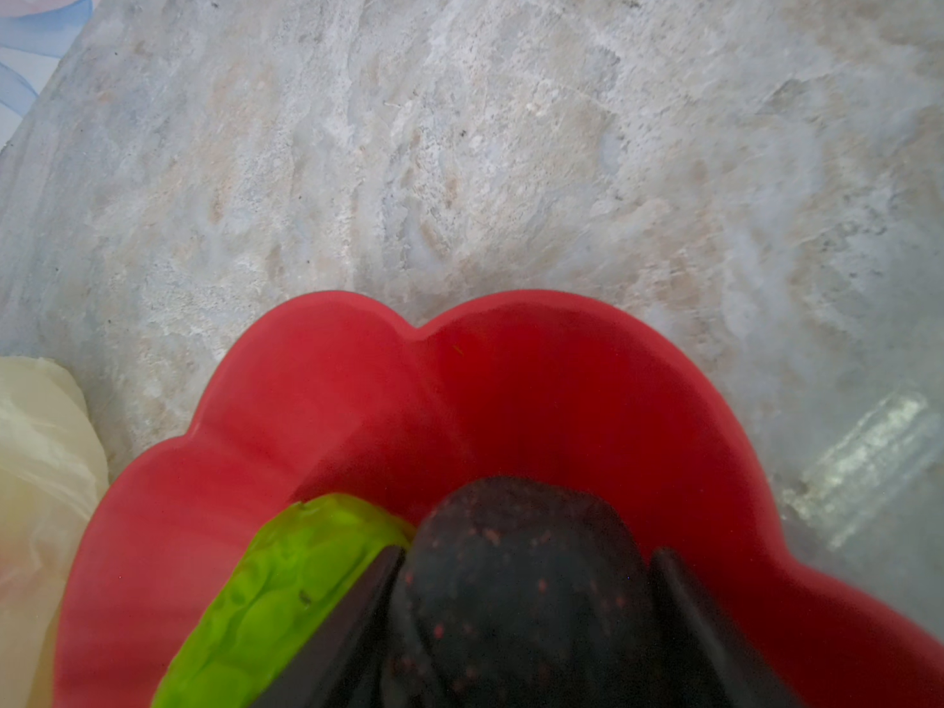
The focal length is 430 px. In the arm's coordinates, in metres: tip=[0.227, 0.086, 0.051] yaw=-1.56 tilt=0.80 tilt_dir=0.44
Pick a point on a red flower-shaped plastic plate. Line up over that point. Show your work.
Red flower-shaped plastic plate: at (477, 394)
Where the gripper would land: (537, 571)
Gap right in the picture: about -0.021 m
Gap up in the picture: about 0.038 m
Picture right, in the arm's axes = (cos(yaw), sin(yaw)) = (cos(-1.56), sin(-1.56)) = (0.011, -1.000)
Picture up, in the arm's axes = (-sin(yaw), cos(yaw)) = (1.000, 0.011)
Move = gap right * picture right + gap up * picture up = -0.021 * (0.011, -1.000) + 0.038 * (1.000, 0.011) = (0.038, 0.021) m
New position = tip + move = (0.227, 0.086) + (0.038, 0.021) = (0.265, 0.107) m
Distance to move = sqrt(0.038^2 + 0.021^2) = 0.043 m
Lined up already (within 0.02 m)? 0.043 >= 0.02, so no
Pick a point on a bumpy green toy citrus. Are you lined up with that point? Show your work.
Bumpy green toy citrus: at (277, 607)
Where the gripper would land: (537, 571)
Gap right in the picture: about -0.055 m
Gap up in the picture: about -0.008 m
Picture right, in the arm's axes = (cos(yaw), sin(yaw)) = (cos(-1.56), sin(-1.56)) = (0.011, -1.000)
Picture up, in the arm's axes = (-sin(yaw), cos(yaw)) = (1.000, 0.011)
Move = gap right * picture right + gap up * picture up = -0.055 * (0.011, -1.000) + (-0.008) * (1.000, 0.011) = (-0.009, 0.055) m
New position = tip + move = (0.227, 0.086) + (-0.009, 0.055) = (0.218, 0.141) m
Distance to move = sqrt((-0.009)^2 + 0.055^2) = 0.056 m
Lined up (within 0.02 m)? 0.056 >= 0.02, so no
